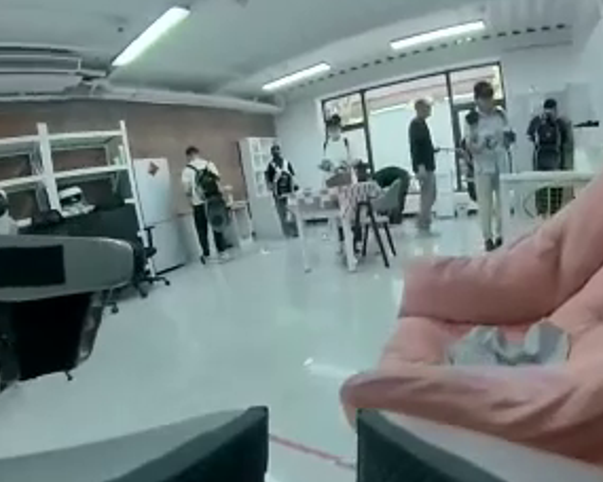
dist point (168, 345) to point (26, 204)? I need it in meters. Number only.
2.69

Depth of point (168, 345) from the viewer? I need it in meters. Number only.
2.04

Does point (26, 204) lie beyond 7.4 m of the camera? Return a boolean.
false

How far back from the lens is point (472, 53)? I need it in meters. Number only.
4.36

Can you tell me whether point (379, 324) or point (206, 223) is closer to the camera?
point (379, 324)

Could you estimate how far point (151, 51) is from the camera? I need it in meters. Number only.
3.55

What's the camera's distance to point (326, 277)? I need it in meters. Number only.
2.97

